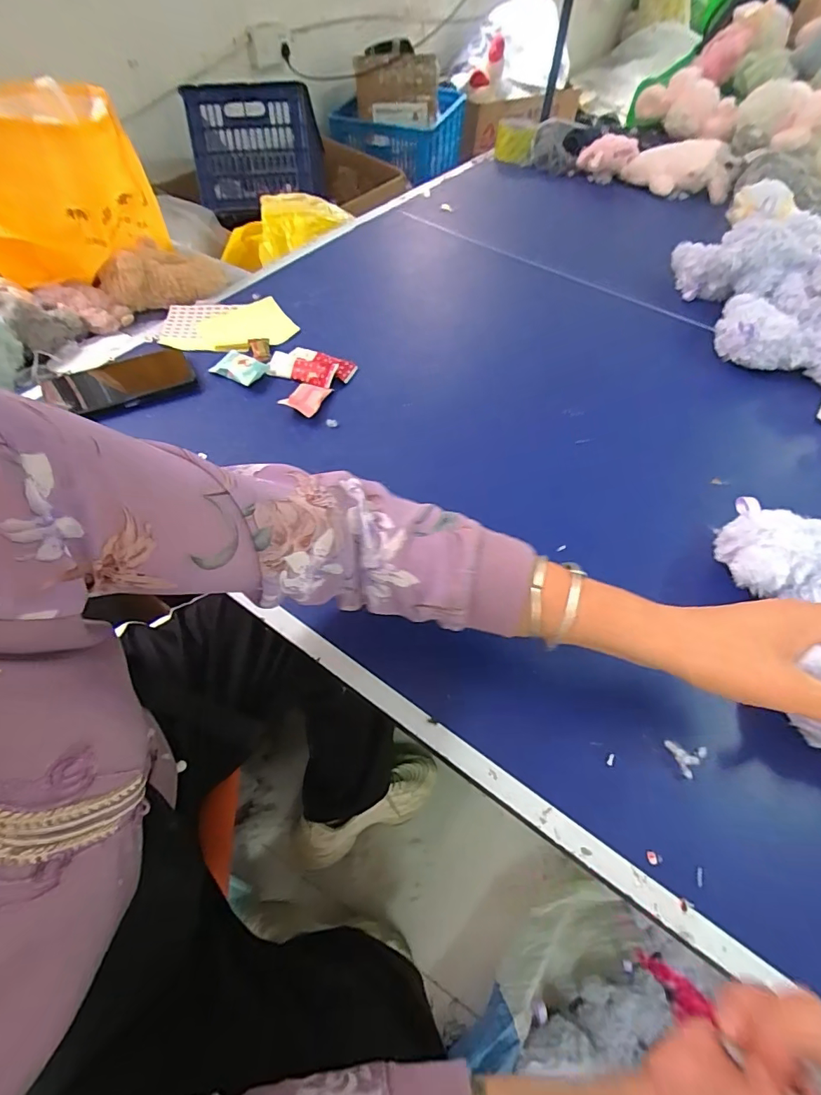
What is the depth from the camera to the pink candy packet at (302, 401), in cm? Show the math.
Edges: (328, 388), (306, 418)
Actual size across the view ≈ 4.6 cm
Size in pixels = √((328 - 306)² + (418 - 388)²) = 37 px
Focal length ≈ 470 px
Distance from the camera = focal length × actual size / size in pixels = 470 × 4.6 / 37 = 58.4 cm
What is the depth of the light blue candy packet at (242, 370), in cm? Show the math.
Edges: (219, 360), (262, 378)
Actual size across the view ≈ 6.0 cm
Size in pixels = √((262 - 219)² + (378 - 360)²) = 47 px
Distance from the camera = focal length × actual size / size in pixels = 470 × 6.0 / 47 = 60.0 cm
